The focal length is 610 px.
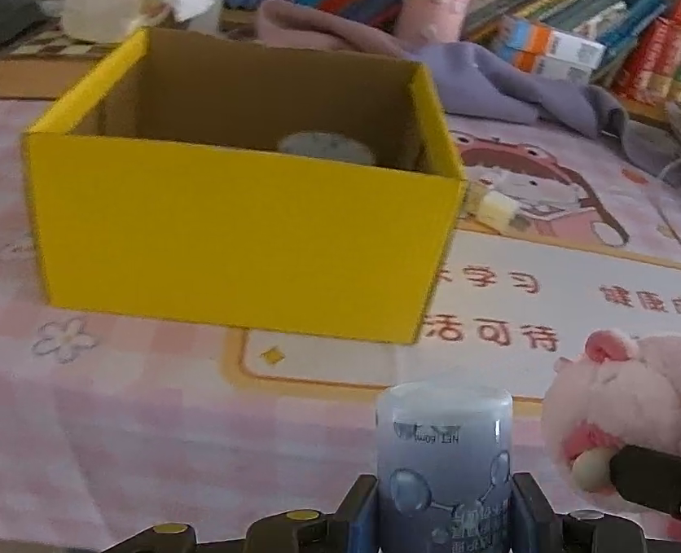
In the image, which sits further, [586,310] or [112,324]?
[586,310]

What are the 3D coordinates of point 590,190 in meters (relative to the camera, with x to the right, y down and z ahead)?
(0.266, -0.098, 0.616)

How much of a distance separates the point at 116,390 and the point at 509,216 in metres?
0.338

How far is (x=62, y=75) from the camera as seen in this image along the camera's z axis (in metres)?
0.574

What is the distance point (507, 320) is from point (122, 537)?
0.320 metres

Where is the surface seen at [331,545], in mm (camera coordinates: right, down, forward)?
(-3, 45, 96)

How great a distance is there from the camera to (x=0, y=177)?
457 millimetres

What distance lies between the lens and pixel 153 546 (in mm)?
86

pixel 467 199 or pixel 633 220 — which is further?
pixel 633 220

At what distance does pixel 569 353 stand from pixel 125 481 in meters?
0.305

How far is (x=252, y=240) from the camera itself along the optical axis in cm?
32.2

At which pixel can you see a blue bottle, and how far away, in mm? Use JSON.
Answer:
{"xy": [443, 497], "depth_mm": 115}

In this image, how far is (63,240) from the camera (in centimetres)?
32.0

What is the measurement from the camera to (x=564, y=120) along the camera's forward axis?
2.445ft

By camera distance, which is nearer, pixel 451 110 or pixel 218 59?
pixel 218 59

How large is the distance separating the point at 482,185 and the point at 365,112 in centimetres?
11.8

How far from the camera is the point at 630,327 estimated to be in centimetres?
42.7

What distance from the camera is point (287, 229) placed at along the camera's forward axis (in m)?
0.318
